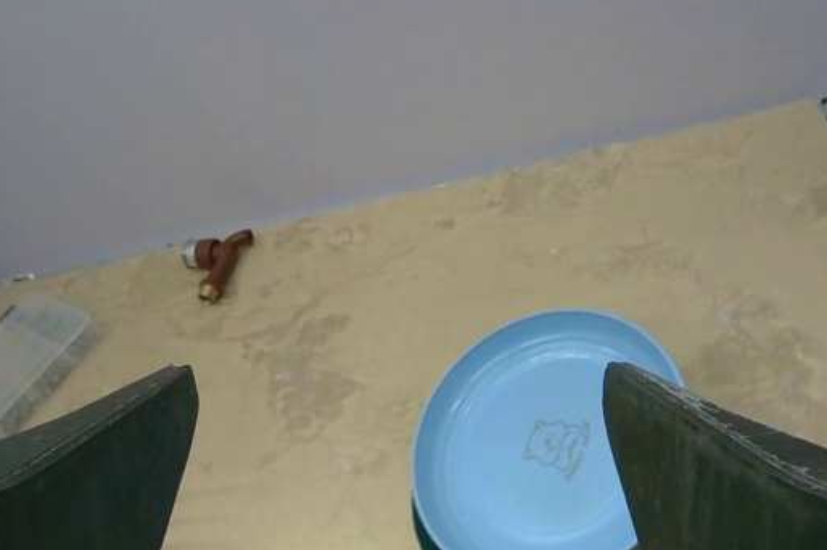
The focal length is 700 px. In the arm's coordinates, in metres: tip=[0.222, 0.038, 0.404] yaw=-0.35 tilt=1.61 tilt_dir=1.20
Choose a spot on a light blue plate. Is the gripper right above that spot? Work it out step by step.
Light blue plate: at (549, 439)
Where the gripper would land: below the picture
Offset right in the picture ≈ -0.016 m
Offset up in the picture ≈ 0.180 m
Picture right, in the arm's axes = (cos(yaw), sin(yaw)) = (cos(-0.35), sin(-0.35)) = (0.939, -0.343)
Picture up, in the arm's axes = (-sin(yaw), cos(yaw)) = (0.343, 0.939)
Move = offset right × picture right + offset up × picture up = -0.016 × (0.939, -0.343) + 0.180 × (0.343, 0.939) = (0.047, 0.175) m
Goal = tip + move = (0.222, 0.038) + (0.047, 0.175) = (0.269, 0.213) m
Distance to move = √(0.047² + 0.175²) = 0.181 m
Lined up (within 0.02 m)? 0.181 ≥ 0.02, so no
